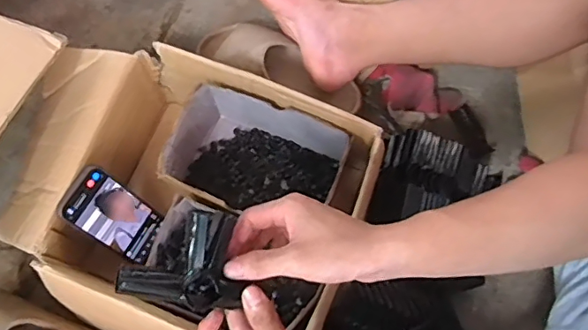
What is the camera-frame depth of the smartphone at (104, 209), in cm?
63.0
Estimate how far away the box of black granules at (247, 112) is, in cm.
67.0
